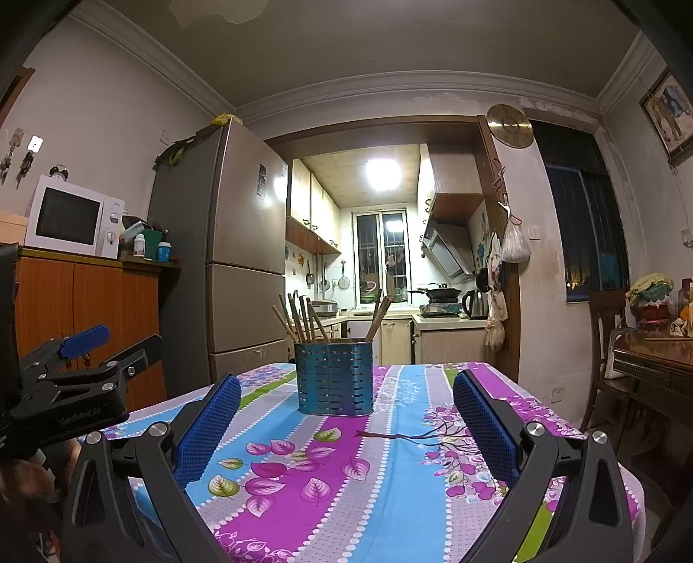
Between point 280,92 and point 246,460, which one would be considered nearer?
point 246,460

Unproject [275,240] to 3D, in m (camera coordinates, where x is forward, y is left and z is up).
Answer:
(1.353, 0.363, 0.288)

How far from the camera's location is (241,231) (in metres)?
1.085

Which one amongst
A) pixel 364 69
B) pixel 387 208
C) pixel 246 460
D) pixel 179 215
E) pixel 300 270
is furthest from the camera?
pixel 387 208

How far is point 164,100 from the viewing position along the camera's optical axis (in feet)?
3.447

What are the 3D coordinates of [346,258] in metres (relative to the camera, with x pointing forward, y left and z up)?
(3.745, -0.019, 0.511)

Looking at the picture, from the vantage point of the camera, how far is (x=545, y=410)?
1.091 feet

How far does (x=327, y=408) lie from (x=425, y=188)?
212.2 centimetres

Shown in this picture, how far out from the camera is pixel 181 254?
0.998m

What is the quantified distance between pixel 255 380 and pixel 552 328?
5.062 ft

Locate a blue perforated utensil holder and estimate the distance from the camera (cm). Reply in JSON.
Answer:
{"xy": [334, 377], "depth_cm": 46.4}

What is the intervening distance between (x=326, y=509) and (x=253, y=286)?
1074 mm

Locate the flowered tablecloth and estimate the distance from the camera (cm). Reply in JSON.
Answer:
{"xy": [403, 481], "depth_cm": 24.1}

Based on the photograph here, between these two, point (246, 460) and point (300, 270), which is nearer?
point (246, 460)

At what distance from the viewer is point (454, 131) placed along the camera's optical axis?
146.9cm

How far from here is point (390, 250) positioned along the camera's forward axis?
374.3cm

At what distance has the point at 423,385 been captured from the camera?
23.73 inches

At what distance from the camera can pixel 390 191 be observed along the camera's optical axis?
10.558 ft

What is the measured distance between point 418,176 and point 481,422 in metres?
3.093
